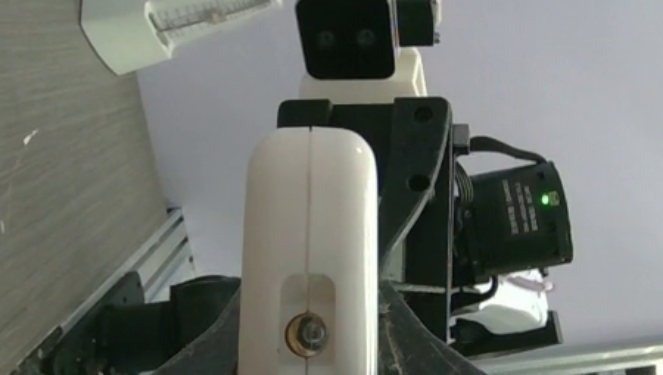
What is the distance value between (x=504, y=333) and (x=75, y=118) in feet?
1.452

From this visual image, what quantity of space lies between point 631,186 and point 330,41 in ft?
2.305

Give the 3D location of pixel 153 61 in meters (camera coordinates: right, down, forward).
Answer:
(-0.196, -0.140, 0.707)

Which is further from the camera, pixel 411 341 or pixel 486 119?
pixel 486 119

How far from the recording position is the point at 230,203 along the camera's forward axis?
0.864 metres

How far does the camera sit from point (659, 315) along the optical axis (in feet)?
2.940

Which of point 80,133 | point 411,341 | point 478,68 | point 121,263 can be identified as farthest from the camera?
point 478,68

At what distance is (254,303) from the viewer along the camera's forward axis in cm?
7.5

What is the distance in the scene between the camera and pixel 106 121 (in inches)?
26.76

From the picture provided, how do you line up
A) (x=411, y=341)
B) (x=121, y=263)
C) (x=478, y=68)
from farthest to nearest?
(x=478, y=68), (x=121, y=263), (x=411, y=341)

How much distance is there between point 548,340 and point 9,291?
0.452m

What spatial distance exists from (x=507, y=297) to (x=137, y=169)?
454mm

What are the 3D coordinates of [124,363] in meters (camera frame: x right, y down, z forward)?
(-0.029, 0.025, 0.088)

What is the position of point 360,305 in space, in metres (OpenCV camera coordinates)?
(0.003, 0.014, 0.075)

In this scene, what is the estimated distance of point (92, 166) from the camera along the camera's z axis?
626 mm

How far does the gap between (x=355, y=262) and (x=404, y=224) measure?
5.80 inches

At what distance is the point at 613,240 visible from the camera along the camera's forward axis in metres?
0.869

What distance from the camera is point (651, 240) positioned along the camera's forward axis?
0.868m

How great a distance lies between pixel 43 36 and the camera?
0.565m

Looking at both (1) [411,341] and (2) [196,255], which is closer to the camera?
(1) [411,341]

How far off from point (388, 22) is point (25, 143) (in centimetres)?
36.2

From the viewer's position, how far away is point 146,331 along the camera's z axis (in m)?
0.559
